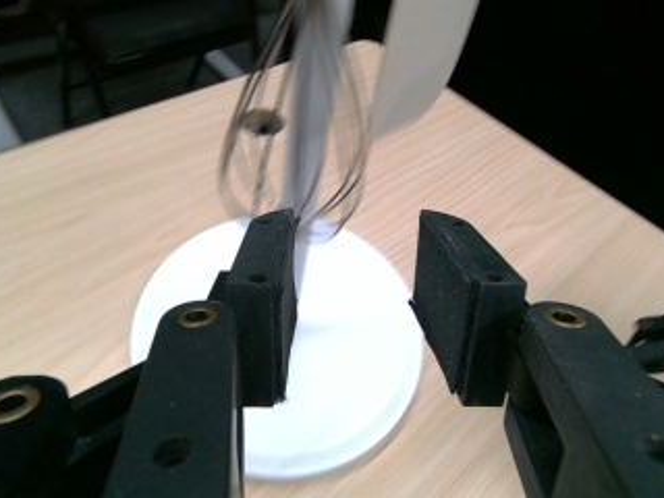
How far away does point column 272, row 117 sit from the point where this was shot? 50.1 cm.
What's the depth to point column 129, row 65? 94.7 cm.
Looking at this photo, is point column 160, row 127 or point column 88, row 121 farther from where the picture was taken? Point column 88, row 121.
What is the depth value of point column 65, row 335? 31.1 cm.
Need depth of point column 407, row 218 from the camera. 43.1 cm.
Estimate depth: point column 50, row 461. 5.5 cm.
